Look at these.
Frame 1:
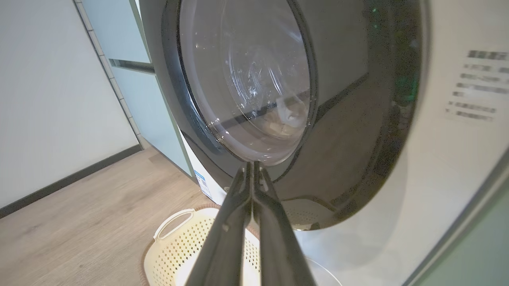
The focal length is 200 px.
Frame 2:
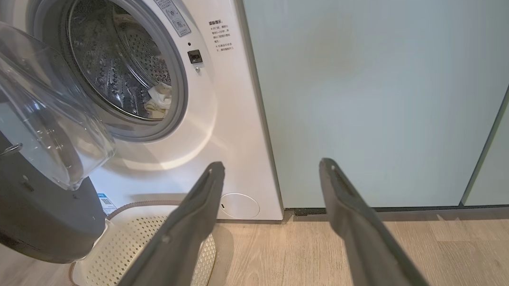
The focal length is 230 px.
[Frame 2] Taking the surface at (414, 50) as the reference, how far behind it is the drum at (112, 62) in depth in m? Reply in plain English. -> Close to 0.407 m.
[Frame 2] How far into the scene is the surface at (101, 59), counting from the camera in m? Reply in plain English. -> It's roughly 0.695 m from the lens.
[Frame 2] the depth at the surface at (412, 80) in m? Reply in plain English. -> It's 0.350 m away.
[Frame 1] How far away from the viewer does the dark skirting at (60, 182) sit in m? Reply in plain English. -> 0.893 m, roughly.
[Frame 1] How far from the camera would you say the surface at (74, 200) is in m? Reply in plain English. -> About 0.792 m.
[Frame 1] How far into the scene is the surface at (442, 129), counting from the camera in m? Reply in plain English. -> It's roughly 0.136 m from the lens.
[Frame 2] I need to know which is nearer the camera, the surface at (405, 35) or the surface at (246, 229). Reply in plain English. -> The surface at (405, 35) sits closer.
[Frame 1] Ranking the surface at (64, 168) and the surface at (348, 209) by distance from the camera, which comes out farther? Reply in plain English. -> The surface at (64, 168).
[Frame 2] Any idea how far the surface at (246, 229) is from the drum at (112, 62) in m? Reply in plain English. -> Just about 0.651 m.
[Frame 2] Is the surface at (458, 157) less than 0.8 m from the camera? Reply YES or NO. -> YES
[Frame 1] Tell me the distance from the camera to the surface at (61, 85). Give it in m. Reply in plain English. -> Depth: 0.885 m.
